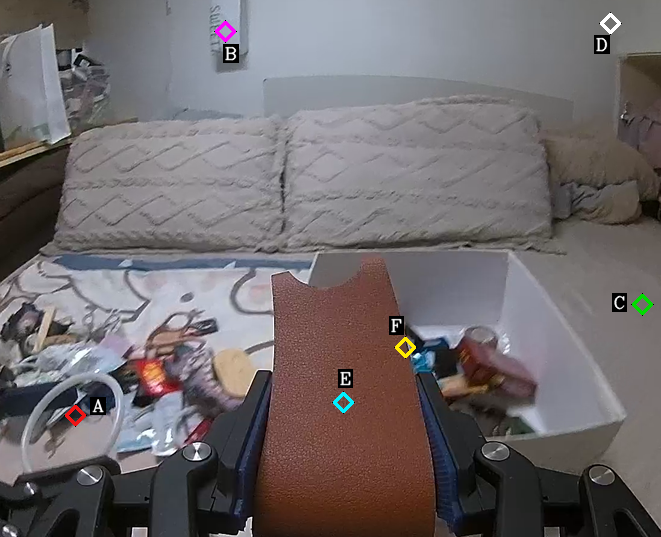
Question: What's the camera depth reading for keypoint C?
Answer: Maybe 20.3 in.

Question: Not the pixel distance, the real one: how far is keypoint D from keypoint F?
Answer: approx 66.6 in

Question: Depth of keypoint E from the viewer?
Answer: Roughly 3.9 in.

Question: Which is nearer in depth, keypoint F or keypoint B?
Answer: Keypoint F, I think.

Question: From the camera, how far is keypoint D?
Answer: It's 36.2 in away.

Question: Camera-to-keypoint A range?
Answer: Depth: 13.9 in.

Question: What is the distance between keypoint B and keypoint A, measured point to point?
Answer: Around 47.8 in.

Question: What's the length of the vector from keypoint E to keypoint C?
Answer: ~28.2 in

